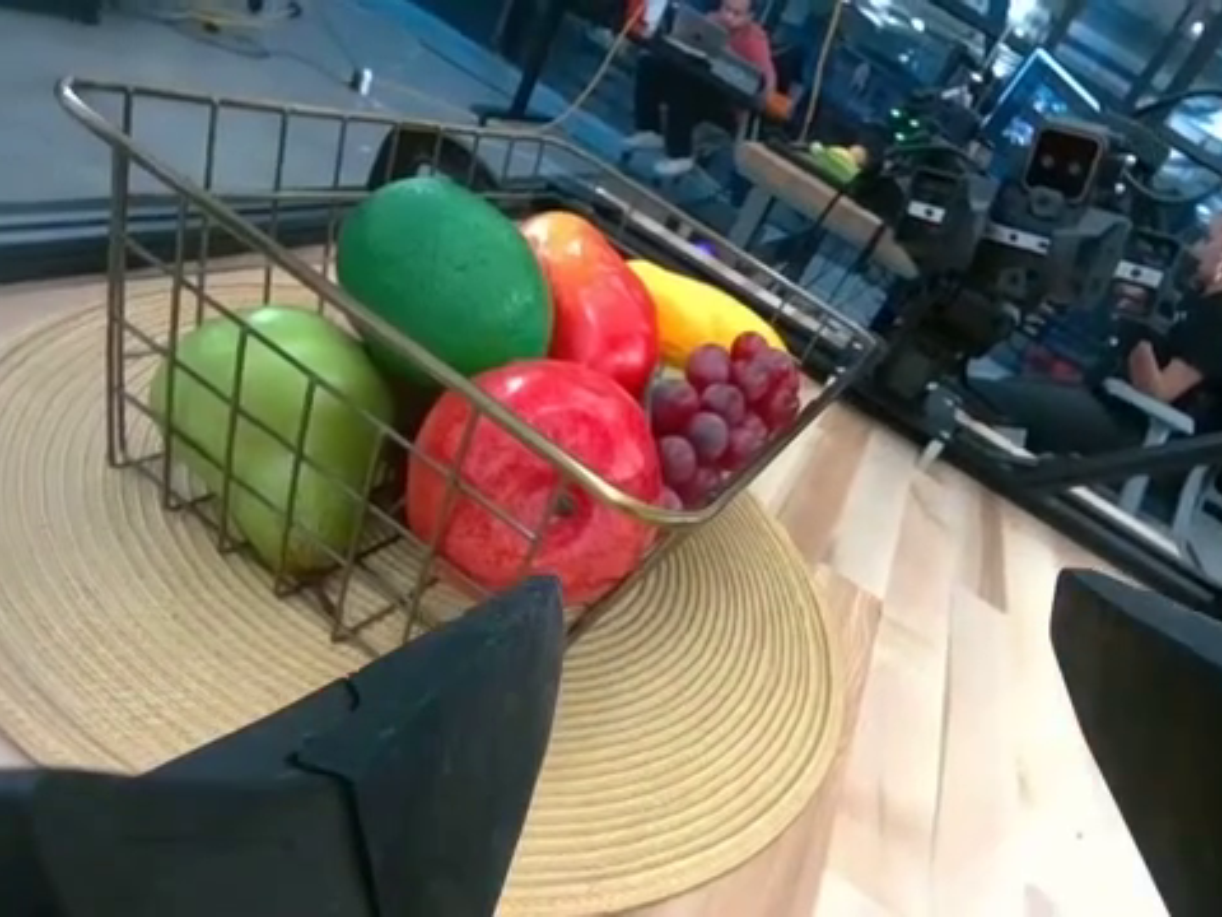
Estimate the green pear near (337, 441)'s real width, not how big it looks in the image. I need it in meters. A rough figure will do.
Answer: 0.07 meters
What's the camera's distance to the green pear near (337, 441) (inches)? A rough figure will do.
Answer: 10 inches
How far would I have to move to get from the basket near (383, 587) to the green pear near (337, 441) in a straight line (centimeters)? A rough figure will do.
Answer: 6 centimeters
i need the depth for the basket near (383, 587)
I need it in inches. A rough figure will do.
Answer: 12 inches
